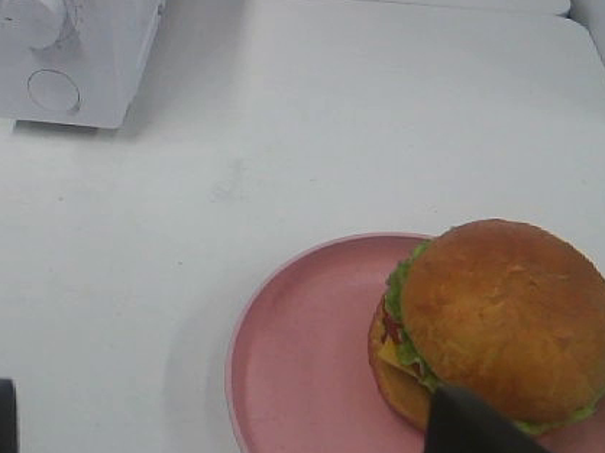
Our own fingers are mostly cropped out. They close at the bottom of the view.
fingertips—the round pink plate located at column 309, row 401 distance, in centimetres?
Approx. 28.5cm
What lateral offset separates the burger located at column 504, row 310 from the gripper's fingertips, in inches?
5.1in to the right
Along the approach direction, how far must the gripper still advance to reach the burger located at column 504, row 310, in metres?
Approx. 0.196m
